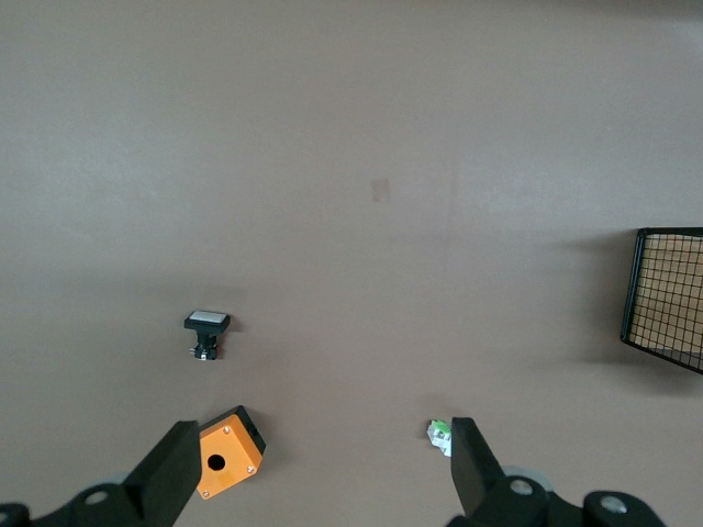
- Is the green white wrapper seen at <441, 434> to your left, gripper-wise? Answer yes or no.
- no
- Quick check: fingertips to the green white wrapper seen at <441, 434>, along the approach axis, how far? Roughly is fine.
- It's 15 inches.
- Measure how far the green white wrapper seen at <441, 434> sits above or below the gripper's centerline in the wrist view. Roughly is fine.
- It's 7 inches down.
